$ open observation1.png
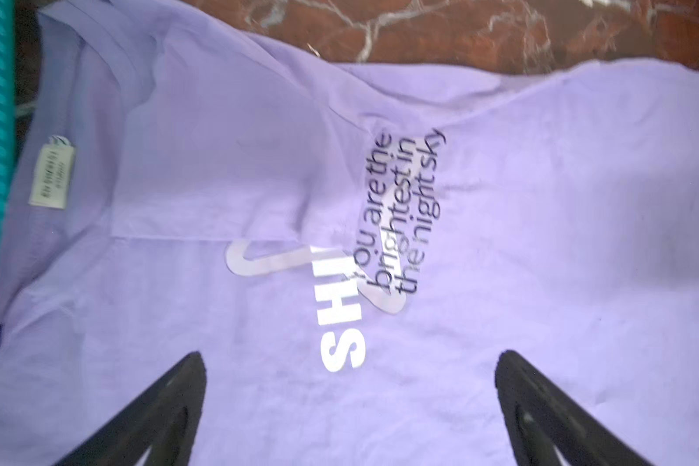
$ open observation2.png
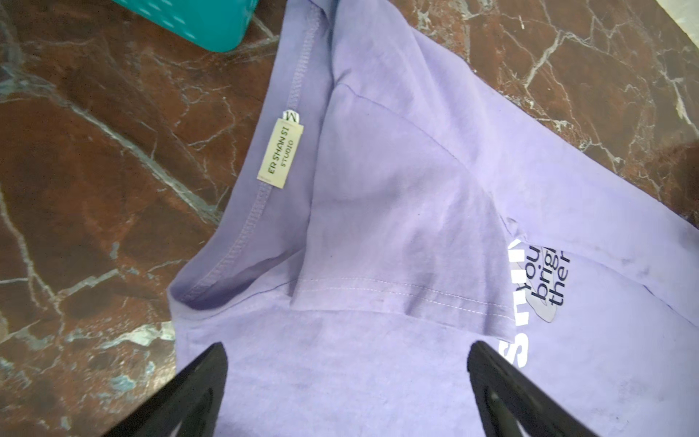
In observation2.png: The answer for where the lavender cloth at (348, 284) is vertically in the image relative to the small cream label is down.
